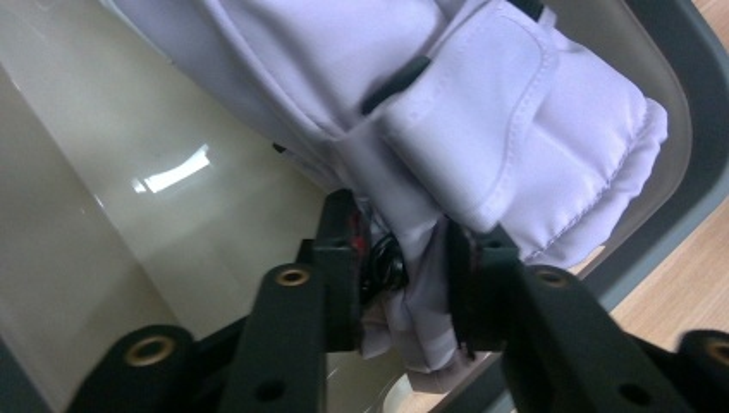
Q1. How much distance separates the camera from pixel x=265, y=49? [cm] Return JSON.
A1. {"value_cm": 7.8}

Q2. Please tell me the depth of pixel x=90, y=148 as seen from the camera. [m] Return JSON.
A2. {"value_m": 0.145}

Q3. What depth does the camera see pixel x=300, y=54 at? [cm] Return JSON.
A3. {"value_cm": 8.6}

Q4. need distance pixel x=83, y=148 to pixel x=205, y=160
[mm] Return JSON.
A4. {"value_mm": 46}

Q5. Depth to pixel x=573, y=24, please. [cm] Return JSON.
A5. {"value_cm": 12.7}

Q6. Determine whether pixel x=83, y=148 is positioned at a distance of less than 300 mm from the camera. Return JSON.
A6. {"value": true}

